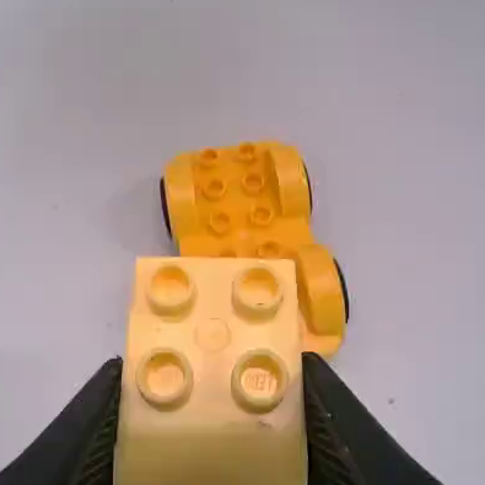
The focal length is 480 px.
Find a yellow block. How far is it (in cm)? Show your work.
Position in the image: (213, 389)
Edge pixels: (123, 378), (301, 378)
Size in the image = 301 - 123 = 178 px
True size ≈ 3.2 cm
Distance = focal length · true size / size in the image = 480 · 3.2 / 178 = 8.6 cm
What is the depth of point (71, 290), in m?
0.20
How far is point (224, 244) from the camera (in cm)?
17.9
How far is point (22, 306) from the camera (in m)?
0.20
